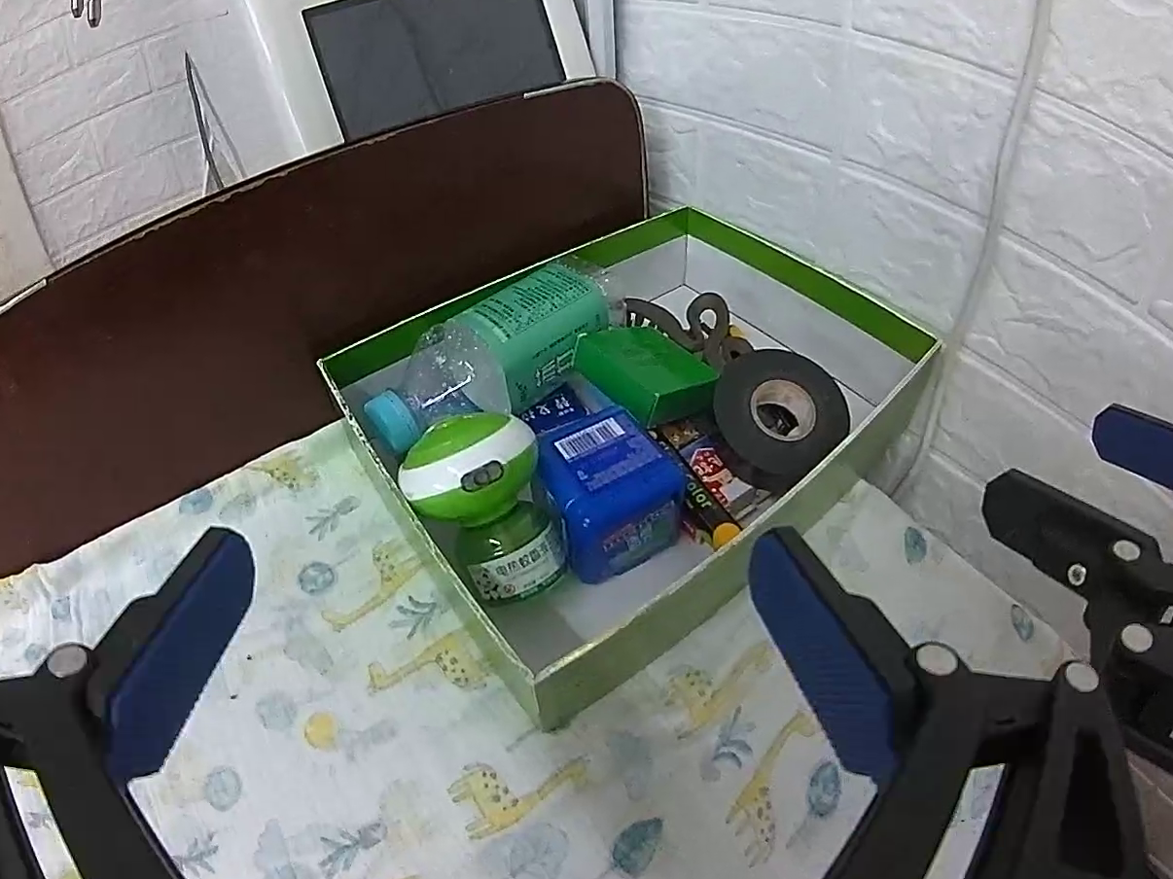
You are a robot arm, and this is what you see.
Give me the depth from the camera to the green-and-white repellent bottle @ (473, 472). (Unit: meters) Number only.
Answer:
0.217
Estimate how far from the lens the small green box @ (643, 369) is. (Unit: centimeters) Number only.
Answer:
28.9
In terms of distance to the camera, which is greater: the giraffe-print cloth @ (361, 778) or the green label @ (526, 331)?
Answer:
green label
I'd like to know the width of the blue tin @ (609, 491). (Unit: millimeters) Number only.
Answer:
54
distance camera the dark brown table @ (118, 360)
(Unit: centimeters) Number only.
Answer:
25.0
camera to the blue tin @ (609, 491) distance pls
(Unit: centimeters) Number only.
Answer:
23.7
